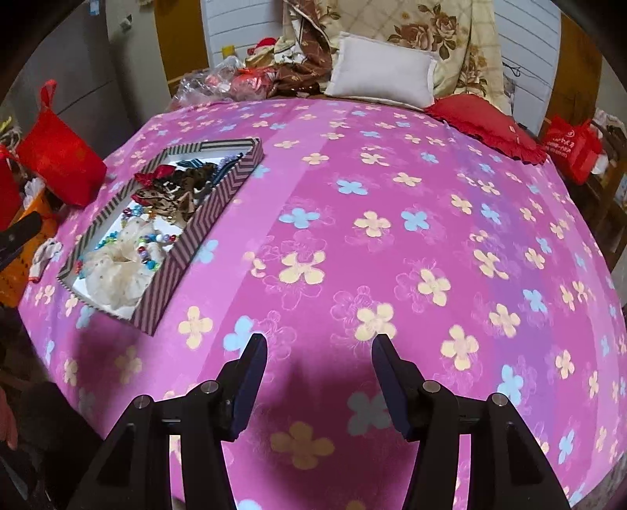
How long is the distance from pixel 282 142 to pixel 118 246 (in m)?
0.33

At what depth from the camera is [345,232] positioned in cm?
26.1

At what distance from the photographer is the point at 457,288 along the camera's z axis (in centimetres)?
21.7

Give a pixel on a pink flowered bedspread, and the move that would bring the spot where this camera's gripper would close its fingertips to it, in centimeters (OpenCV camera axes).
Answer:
(353, 243), offset (3.9, -7.3, 12.2)

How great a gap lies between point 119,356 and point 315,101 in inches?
29.70

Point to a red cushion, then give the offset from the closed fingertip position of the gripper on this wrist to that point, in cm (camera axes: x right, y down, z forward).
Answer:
(490, 126), offset (48.6, -46.1, 31.0)

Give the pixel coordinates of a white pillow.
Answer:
(382, 73)

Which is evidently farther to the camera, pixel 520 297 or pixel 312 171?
pixel 312 171

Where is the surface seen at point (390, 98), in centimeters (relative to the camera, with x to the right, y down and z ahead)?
(27.1, -64.8, 66.1)

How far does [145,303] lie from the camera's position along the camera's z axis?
0.591 feet

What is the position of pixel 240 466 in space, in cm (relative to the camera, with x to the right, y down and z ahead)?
(-5.7, 14.1, 13.5)

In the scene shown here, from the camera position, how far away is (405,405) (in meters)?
0.07

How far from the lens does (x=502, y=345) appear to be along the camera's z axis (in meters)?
0.18

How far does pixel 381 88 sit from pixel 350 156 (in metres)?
0.58

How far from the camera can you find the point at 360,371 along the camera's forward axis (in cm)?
17.8

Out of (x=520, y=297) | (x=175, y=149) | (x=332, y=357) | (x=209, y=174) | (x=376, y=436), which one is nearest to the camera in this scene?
(x=376, y=436)

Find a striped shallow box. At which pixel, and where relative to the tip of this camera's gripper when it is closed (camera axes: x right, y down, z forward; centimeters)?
(220, 196), offset (-11.9, -13.8, 14.2)

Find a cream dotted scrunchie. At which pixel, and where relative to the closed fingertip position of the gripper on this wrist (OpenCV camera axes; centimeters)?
(118,271), offset (-21.7, -4.5, 7.0)

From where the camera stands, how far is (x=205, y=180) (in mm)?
285

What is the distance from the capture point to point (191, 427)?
5.4 centimetres

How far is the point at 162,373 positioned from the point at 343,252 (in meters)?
0.21

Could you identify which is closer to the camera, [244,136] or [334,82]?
[244,136]
